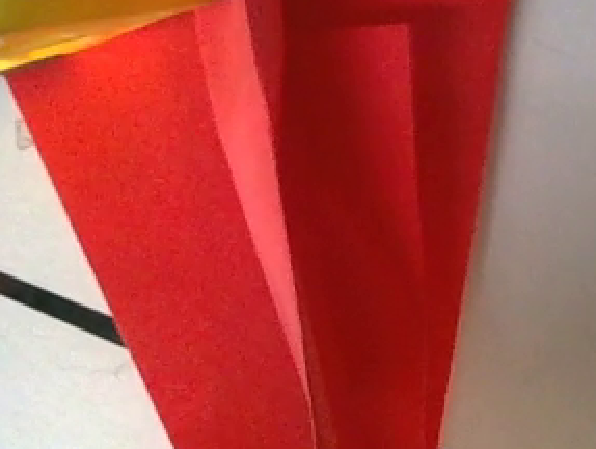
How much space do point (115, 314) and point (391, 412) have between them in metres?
0.047

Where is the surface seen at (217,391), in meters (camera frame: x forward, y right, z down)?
(0.120, -0.012, 0.025)

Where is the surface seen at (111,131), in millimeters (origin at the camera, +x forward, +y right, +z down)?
(128, -29, -14)

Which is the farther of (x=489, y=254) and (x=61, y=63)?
(x=61, y=63)

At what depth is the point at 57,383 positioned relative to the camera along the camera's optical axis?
137 mm

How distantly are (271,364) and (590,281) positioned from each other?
45mm

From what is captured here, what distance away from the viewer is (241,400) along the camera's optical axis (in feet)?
0.388

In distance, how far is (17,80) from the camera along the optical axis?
5.37 inches

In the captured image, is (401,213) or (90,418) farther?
(90,418)

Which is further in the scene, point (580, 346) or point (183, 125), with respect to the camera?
point (183, 125)

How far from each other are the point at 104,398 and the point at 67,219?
30mm

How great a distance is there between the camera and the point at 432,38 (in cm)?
10.5

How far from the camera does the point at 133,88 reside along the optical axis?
0.412 feet

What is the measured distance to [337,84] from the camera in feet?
0.359

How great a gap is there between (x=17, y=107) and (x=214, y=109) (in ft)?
0.128

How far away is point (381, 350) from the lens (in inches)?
4.19

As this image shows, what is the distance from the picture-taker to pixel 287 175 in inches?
4.40
